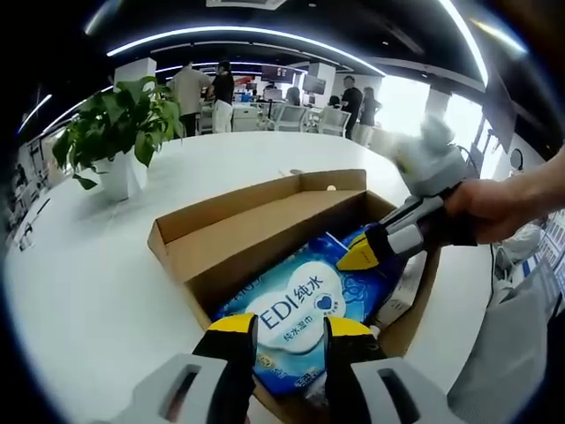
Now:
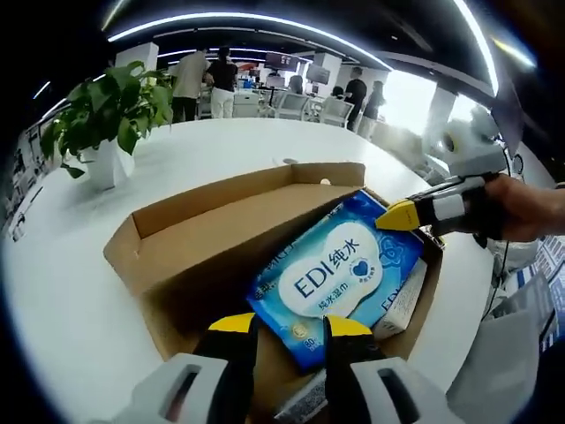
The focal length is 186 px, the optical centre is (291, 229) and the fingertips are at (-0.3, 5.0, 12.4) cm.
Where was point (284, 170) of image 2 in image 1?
[292, 179]
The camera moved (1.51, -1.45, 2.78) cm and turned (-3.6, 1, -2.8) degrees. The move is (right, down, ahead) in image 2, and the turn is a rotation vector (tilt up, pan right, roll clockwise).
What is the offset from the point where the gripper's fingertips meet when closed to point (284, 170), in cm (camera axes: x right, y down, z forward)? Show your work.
In image 1: (292, 179)
Lens distortion: small
Corrected for the turn = (292, 179) rotated by (3.6, -1, 2.8) degrees = (292, 166)
Disparity in x = 292 - 284 = 8 px, too small to triangulate
Estimated depth ≈ 33.7 cm
Right of the camera ≈ -1.2 cm
Down from the camera ≈ -11.1 cm
Offset = (right, down, depth) - fingertips = (-1.2, -11.1, 33.7) - (-0.3, 5.0, 12.4) = (-0.9, -16.1, 21.3) cm
Is that point where the fingertips would close? no
